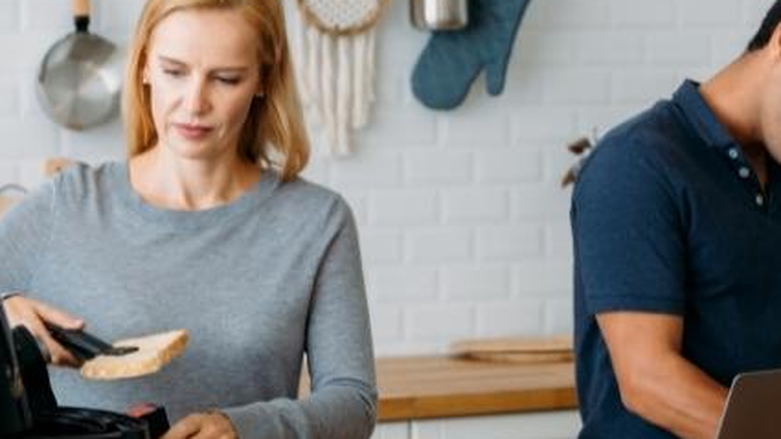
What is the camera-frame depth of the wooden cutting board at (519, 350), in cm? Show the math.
Edge pixels: (449, 351), (572, 348)
Real size parallel to the image plane ≈ 28.6 cm
Size in pixels = √((572 − 449)² + (351 − 348)²) = 123 px
Focal length ≈ 2020 px
Distance from the camera = focal length × real size / size in pixels = 2020 × 28.6 / 123 = 469.7 cm
